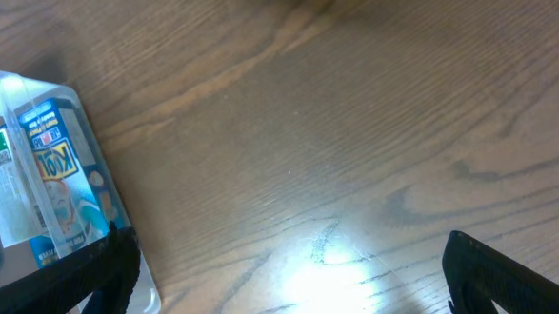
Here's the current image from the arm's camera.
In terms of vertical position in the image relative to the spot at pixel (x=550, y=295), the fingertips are further up.
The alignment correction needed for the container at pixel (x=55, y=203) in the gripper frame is 26.3 cm to the left and 13.3 cm down.
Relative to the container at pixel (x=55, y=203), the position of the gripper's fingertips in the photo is lower.
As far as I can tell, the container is 34.1 cm from the camera.
